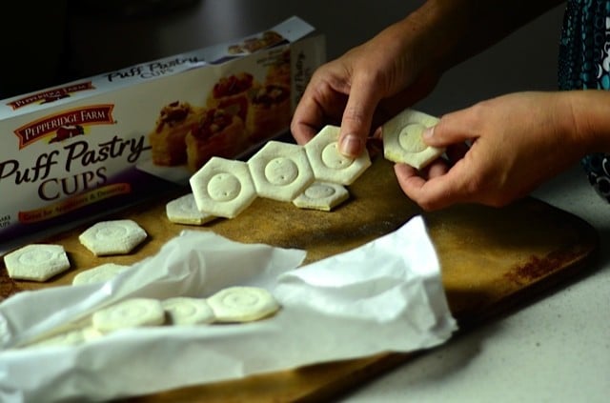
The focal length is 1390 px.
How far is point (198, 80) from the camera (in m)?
1.36
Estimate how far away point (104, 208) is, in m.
1.35
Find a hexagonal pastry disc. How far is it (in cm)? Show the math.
Location: (280, 171)
Endpoints: (248, 165), (313, 176)
Span in the image = sqrt((313 - 248)^2 + (176 - 165)^2) = 66 px
True span ≈ 5.9 cm
Distance = focal length * true span / span in the image = 1390 * 5.9 / 66 = 124.3 cm
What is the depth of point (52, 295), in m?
1.12
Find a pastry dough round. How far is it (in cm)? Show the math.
Location: (242, 304)
Endpoints: (210, 305), (277, 303)
Span in the image = sqrt((277 - 210)^2 + (305 - 303)^2) = 67 px
True span ≈ 5.4 cm
Distance = focal length * true span / span in the image = 1390 * 5.4 / 67 = 112.0 cm
